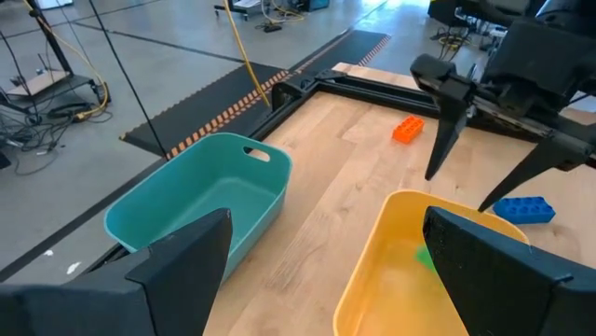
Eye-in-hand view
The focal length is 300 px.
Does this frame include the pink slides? No
Looking at this photo, what's the depth of the orange block? About 55.3 cm
Between the point at x=566, y=200 and the point at x=332, y=135, how far is it? About 37.3 cm
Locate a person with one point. Not in this picture
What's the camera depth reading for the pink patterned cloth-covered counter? Not visible
